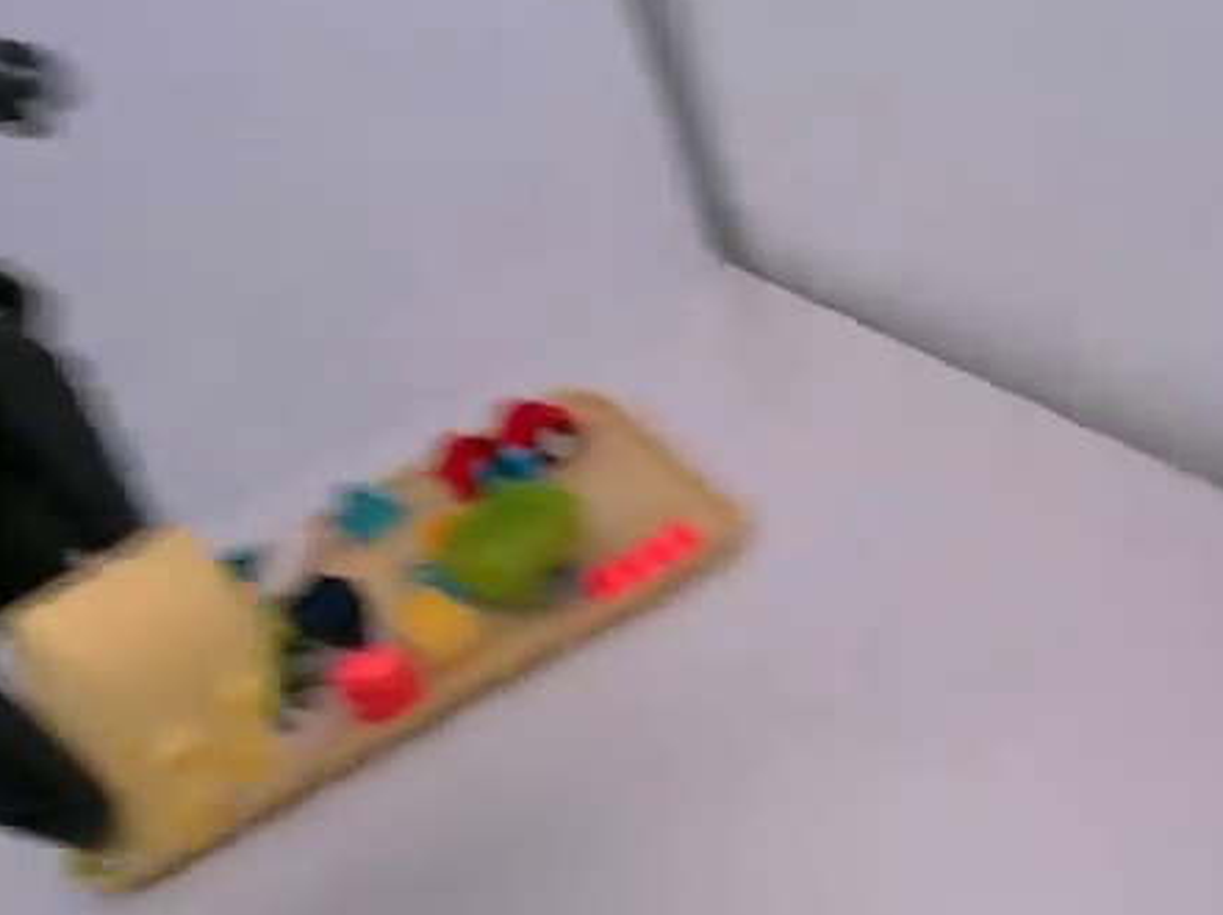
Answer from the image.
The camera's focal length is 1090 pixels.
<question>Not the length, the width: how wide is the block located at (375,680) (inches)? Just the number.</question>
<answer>1.5</answer>
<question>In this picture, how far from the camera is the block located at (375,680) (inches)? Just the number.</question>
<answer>20.9</answer>
